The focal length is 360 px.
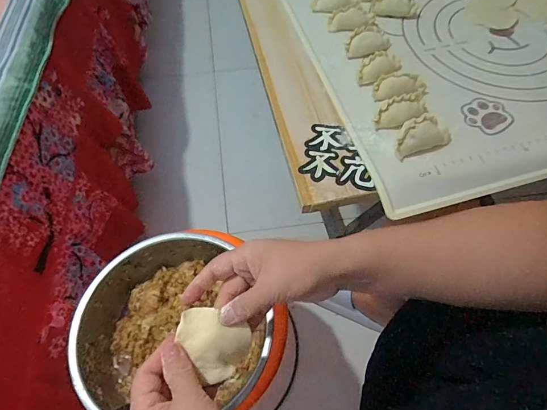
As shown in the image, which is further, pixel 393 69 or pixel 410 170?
pixel 393 69

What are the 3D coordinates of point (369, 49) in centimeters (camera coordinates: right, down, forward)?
(11.3, -18.3, 42.0)

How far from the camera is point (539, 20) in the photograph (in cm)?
45.5

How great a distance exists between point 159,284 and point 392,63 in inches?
15.68

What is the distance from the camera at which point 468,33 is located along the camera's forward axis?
1.442 feet

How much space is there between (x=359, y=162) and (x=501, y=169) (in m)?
0.14

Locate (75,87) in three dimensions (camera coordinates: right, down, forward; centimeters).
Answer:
(-36.8, -21.9, 67.0)

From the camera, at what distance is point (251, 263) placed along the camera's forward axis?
0.31m

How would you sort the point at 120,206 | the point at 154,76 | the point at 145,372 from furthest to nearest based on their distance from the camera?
the point at 154,76 > the point at 120,206 > the point at 145,372

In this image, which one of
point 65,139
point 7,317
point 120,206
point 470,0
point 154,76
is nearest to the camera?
point 7,317

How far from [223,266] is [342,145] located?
0.17m

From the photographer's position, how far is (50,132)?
0.57m

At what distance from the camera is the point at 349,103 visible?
385mm

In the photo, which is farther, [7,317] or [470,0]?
[470,0]

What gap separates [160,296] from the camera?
1.530ft

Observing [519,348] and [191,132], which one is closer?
[519,348]

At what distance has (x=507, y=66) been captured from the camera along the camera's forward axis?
1.363 feet

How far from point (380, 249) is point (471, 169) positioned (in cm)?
12.6

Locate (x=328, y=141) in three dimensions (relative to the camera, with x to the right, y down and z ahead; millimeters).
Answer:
(56, -65, 365)

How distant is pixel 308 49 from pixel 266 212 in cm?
52.4

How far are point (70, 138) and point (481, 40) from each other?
0.64 meters

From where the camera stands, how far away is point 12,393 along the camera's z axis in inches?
16.59

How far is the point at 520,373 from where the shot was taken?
0.36 meters
